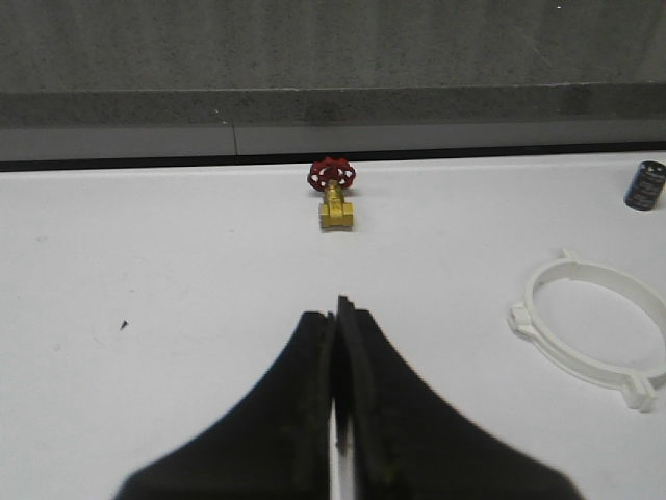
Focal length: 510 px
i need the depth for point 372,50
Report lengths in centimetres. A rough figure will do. 62cm
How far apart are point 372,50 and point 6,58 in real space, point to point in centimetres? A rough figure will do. 42cm
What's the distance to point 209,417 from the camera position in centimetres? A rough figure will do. 36cm
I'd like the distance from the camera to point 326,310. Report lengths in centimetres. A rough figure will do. 44cm
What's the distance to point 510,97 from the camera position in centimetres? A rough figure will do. 57cm
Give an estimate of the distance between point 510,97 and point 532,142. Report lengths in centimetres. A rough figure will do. 8cm
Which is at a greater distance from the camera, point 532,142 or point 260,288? Point 532,142
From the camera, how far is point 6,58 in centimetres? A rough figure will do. 59cm
